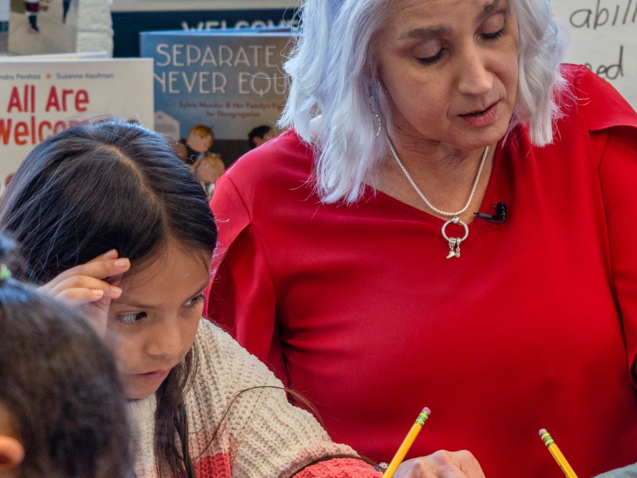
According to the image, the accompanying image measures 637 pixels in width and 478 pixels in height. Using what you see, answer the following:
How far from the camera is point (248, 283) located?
1.72 m

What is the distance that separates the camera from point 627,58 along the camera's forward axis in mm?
2338

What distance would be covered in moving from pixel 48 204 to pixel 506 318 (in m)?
0.60

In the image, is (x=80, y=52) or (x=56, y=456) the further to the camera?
(x=80, y=52)

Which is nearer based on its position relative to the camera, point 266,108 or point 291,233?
point 291,233

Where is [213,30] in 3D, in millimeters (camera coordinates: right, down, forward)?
(-198, -397, 2414)

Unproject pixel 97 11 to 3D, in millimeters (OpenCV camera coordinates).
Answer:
(-468, -486, 2735)

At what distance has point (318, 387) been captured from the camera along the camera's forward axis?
5.53ft

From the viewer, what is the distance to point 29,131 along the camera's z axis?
219 centimetres

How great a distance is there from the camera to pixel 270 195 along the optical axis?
1757mm

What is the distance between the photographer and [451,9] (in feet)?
5.18

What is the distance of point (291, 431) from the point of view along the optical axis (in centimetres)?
153

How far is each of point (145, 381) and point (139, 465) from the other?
0.10m

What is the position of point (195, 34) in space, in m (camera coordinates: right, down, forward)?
(-0.22, -0.36, 2.27)

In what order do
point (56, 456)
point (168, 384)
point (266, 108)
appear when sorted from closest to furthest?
point (56, 456) < point (168, 384) < point (266, 108)

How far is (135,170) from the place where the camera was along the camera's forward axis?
4.68ft

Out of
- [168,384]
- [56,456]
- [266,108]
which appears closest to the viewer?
[56,456]

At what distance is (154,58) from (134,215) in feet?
3.10

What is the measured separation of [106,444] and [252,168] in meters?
0.93

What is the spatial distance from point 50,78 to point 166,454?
3.03 feet

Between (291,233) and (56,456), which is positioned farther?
(291,233)

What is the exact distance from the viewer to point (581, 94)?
1.79 m

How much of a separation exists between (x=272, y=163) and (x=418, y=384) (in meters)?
0.39
